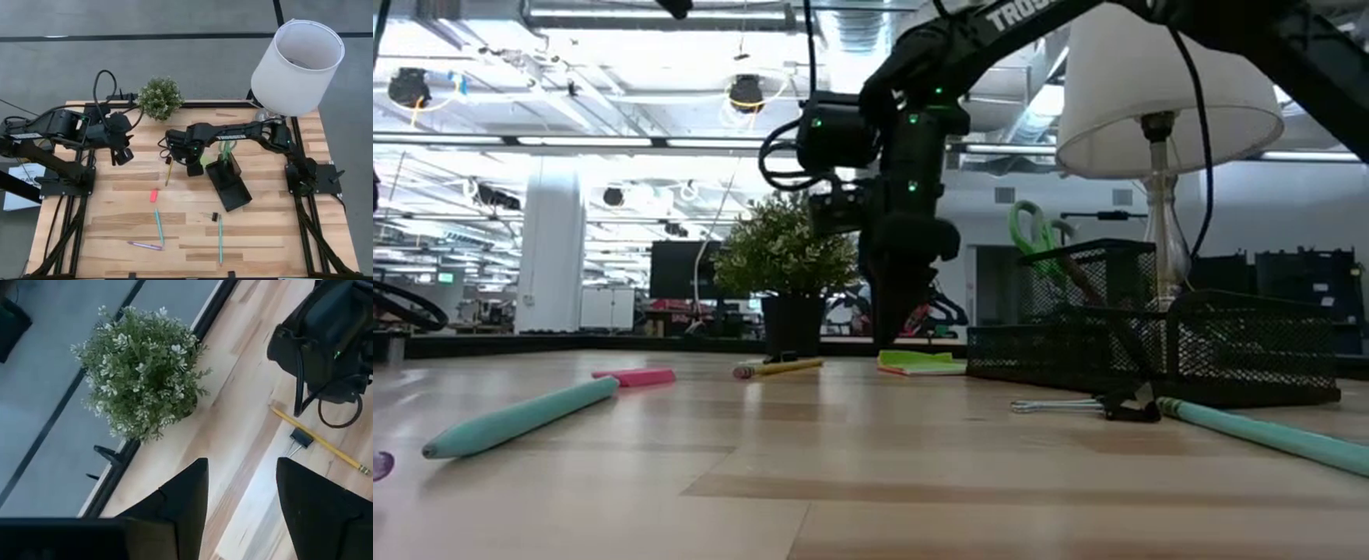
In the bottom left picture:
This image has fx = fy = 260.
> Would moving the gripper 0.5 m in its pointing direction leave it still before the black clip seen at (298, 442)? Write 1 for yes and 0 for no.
0
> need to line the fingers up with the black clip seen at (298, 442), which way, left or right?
right
